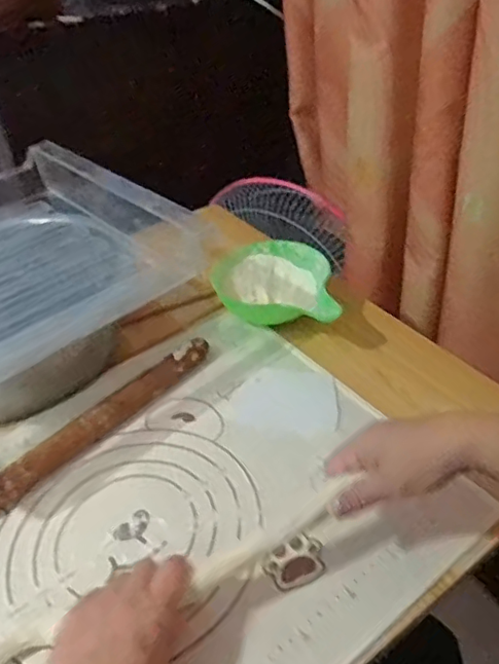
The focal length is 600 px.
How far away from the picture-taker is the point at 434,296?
2.934ft

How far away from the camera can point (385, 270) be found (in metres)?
0.914

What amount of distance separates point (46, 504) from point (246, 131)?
0.807 metres

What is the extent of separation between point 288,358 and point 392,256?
0.300 meters

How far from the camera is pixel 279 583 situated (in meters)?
0.495

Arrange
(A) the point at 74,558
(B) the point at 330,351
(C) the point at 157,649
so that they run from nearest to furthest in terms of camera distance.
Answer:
1. (C) the point at 157,649
2. (A) the point at 74,558
3. (B) the point at 330,351

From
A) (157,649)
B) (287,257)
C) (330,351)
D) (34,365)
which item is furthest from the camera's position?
(287,257)

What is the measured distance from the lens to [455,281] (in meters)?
0.870

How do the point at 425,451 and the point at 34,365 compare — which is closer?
the point at 425,451

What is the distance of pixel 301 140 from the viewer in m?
1.097

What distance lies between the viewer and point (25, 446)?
626 mm

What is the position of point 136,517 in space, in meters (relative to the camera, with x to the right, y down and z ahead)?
(-0.101, 0.165, 0.557)

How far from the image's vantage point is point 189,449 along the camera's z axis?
0.612m

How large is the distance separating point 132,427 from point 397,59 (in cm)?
54.1

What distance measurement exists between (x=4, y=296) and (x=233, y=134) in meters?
0.637

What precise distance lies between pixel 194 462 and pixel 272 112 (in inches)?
29.32

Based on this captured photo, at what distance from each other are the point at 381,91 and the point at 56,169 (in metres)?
0.441

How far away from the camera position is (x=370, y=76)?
76.7cm

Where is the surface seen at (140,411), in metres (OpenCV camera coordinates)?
(-0.115, 0.083, 0.650)

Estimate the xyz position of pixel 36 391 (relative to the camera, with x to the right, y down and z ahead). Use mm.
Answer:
(-225, 61, 653)

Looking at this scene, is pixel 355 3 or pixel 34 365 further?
pixel 355 3

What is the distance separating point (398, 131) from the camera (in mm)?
774

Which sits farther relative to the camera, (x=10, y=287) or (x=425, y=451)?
(x=10, y=287)
